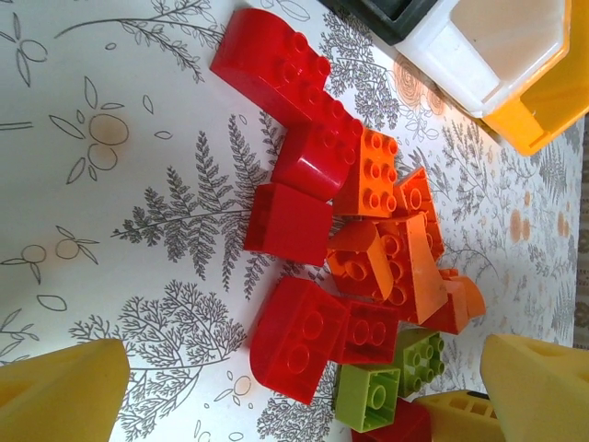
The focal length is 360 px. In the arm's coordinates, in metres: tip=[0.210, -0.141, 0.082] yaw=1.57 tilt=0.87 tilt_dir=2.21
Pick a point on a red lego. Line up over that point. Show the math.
Red lego: pixel (295, 335)
Spot straight below the gripper: (183, 311)
Offset right in the picture ~ 0.042 m
Offset up in the picture ~ -0.014 m
Picture right, in the arm's axes = (cos(yaw), sin(yaw)) = (cos(1.57), sin(1.57)) = (0.001, 1.000)
Picture up, in the arm's axes = (-sin(yaw), cos(yaw)) = (-1.000, 0.001)
Move = offset right * picture right + offset up * picture up = 0.042 * (0.001, 1.000) + (-0.014) * (-1.000, 0.001) = (0.014, 0.042) m
Target = tip + move = (0.210, -0.141) + (0.014, 0.042) = (0.224, -0.099) m
Distance to move = sqrt(0.014**2 + 0.042**2) = 0.044 m
Lined up before moving (within 0.02 m)? 0.044 >= 0.02, so no
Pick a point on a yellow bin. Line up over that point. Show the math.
Yellow bin: pixel (567, 82)
Spot straight below the gripper: (183, 311)
Offset right in the picture ~ 0.356 m
Offset up in the picture ~ 0.168 m
Picture right, in the arm's axes = (cos(yaw), sin(yaw)) = (cos(1.57), sin(1.57)) = (0.001, 1.000)
Picture up, in the arm's axes = (-sin(yaw), cos(yaw)) = (-1.000, 0.001)
Move = offset right * picture right + offset up * picture up = 0.356 * (0.001, 1.000) + 0.168 * (-1.000, 0.001) = (-0.168, 0.356) m
Target = tip + move = (0.210, -0.141) + (-0.168, 0.356) = (0.042, 0.215) m
Distance to move = sqrt((-0.168)**2 + 0.356**2) = 0.394 m
Lined up before moving (within 0.02 m)? 0.394 >= 0.02, so no
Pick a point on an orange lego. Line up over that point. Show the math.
Orange lego: pixel (356, 258)
Spot straight below the gripper: (183, 311)
Offset right in the picture ~ 0.084 m
Offset up in the picture ~ 0.017 m
Picture right, in the arm's axes = (cos(yaw), sin(yaw)) = (cos(1.57), sin(1.57)) = (0.001, 1.000)
Picture up, in the arm's axes = (-sin(yaw), cos(yaw)) = (-1.000, 0.001)
Move = offset right * picture right + offset up * picture up = 0.084 * (0.001, 1.000) + 0.017 * (-1.000, 0.001) = (-0.017, 0.084) m
Target = tip + move = (0.210, -0.141) + (-0.017, 0.084) = (0.193, -0.057) m
Distance to move = sqrt((-0.017)**2 + 0.084**2) = 0.086 m
Lined up before moving (within 0.02 m)? 0.086 >= 0.02, so no
